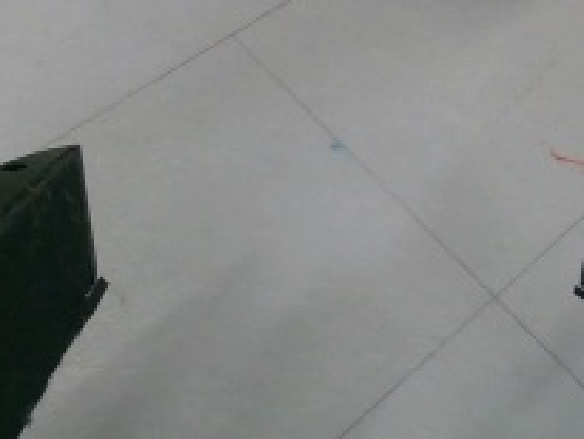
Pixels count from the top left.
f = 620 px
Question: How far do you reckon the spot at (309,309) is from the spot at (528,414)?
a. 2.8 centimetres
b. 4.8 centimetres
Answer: b

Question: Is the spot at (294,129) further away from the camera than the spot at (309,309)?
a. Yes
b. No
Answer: a

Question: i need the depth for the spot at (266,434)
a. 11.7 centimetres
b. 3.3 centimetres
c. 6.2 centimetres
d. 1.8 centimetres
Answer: a

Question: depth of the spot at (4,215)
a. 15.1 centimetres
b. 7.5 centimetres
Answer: b

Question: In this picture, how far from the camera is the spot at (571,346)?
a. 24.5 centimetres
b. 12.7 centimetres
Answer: b

